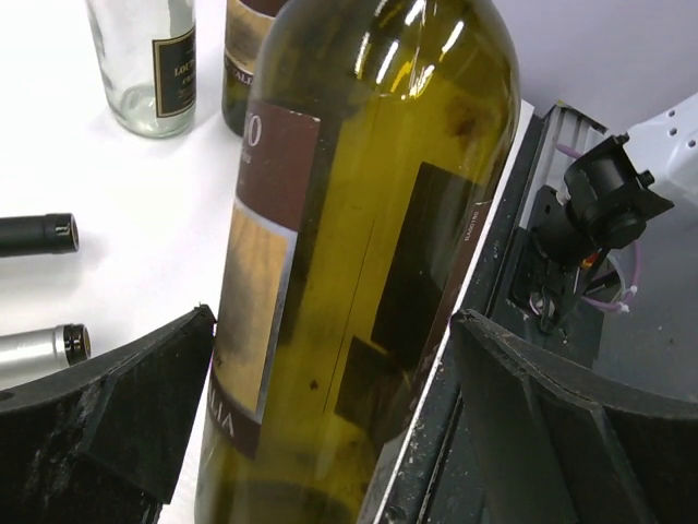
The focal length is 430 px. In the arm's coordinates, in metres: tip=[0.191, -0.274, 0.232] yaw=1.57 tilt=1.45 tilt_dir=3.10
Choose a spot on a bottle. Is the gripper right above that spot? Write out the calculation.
Bottle: pixel (382, 122)
Where the gripper would land: (333, 321)
Gap right in the image ≈ -0.008 m (measured in the arm's xy plane; from this camera angle, the point appears right of the landing spot)
Gap up in the image ≈ 0.012 m
Image right, in the arm's axes = (cos(yaw), sin(yaw)) = (cos(1.57), sin(1.57)) = (0.001, 1.000)
Image up, in the arm's axes = (-sin(yaw), cos(yaw)) = (-1.000, 0.001)
Move = gap right × image right + gap up × image up = -0.008 × (0.001, 1.000) + 0.012 × (-1.000, 0.001) = (-0.012, -0.008) m
Goal = tip + move = (0.191, -0.274) + (-0.012, -0.008) = (0.179, -0.282) m
Length of the move = √((-0.012)² + (-0.008)²) = 0.014 m
Lined up (within 0.02 m)? 0.014 < 0.02, so yes
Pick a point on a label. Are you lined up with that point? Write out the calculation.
Label: pixel (172, 54)
Where the gripper would land: (333, 321)
Gap right in the image ≈ -0.118 m
Gap up in the image ≈ 0.277 m
Image right, in the arm's axes = (cos(yaw), sin(yaw)) = (cos(1.57), sin(1.57)) = (0.001, 1.000)
Image up, in the arm's axes = (-sin(yaw), cos(yaw)) = (-1.000, 0.001)
Move = gap right × image right + gap up × image up = -0.118 × (0.001, 1.000) + 0.277 × (-1.000, 0.001) = (-0.277, -0.118) m
Goal = tip + move = (0.191, -0.274) + (-0.277, -0.118) = (-0.086, -0.392) m
Length of the move = √((-0.277)² + (-0.118)²) = 0.301 m
Lined up (within 0.02 m)? 0.301 ≥ 0.02, so no
